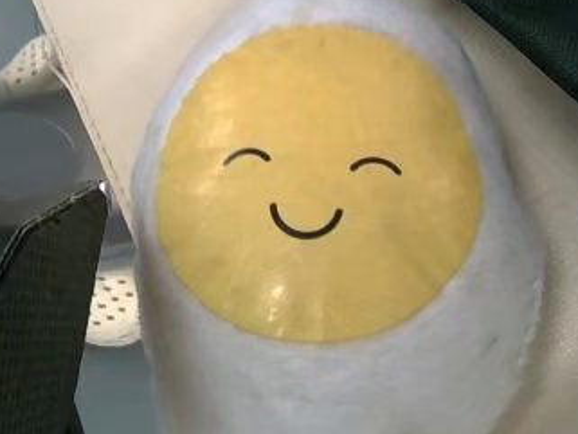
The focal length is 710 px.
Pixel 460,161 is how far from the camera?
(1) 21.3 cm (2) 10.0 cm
2
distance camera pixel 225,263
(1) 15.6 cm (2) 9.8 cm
2
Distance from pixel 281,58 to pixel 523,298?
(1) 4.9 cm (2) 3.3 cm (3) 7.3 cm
1
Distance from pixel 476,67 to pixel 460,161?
2.8 cm
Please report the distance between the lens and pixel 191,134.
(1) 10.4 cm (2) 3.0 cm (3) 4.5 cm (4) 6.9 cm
1
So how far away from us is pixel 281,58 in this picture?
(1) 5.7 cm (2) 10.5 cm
2
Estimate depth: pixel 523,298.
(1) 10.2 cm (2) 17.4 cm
1
